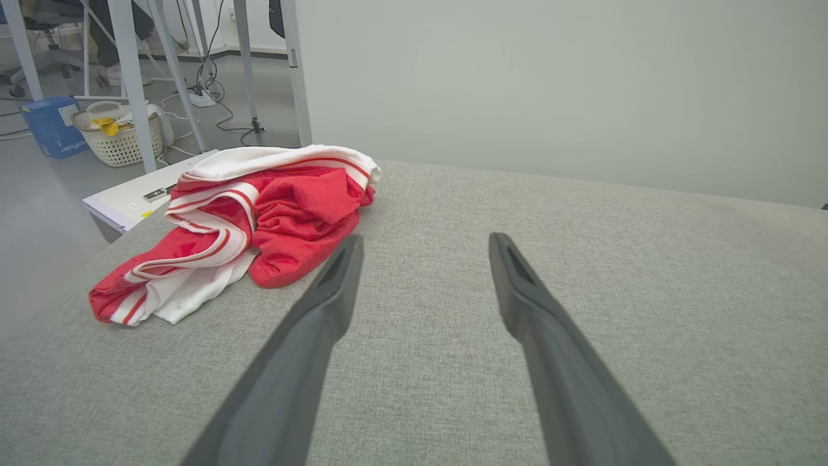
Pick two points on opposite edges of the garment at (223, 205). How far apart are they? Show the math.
Real size ~ 8.9 cm
Endpoints: (207, 158), (246, 270)
Size in the image = sqrt((246 - 207)**2 + (270 - 158)**2) = 119 px
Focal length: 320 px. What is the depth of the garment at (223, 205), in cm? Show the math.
Distance from the camera = focal length * real size / size in the image = 320 * 8.9 / 119 = 23.9 cm
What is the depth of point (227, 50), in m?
2.383
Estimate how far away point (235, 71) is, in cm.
209.2
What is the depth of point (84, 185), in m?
0.926
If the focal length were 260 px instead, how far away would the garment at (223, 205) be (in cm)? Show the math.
Distance from the camera = focal length * real size / size in the image = 260 * 8.9 / 119 = 19.4 cm
